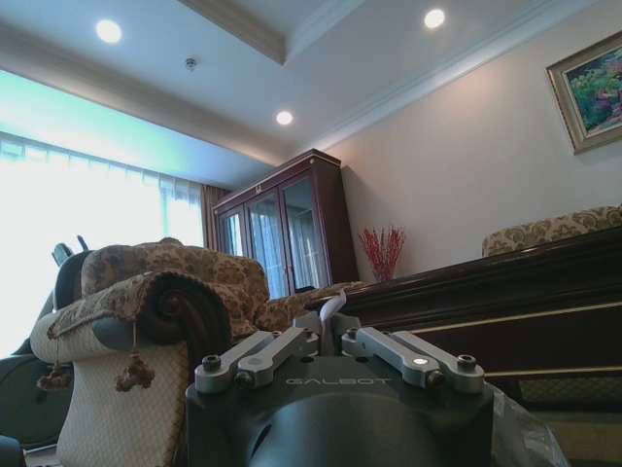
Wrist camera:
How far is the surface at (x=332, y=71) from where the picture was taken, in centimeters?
314.2 cm
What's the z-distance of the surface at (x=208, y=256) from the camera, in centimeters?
200.8 cm
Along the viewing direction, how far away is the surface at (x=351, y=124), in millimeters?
3733 mm
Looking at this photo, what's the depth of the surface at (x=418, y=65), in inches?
125.7 in
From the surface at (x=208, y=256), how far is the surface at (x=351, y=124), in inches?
91.1 in
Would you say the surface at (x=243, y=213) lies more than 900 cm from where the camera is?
no
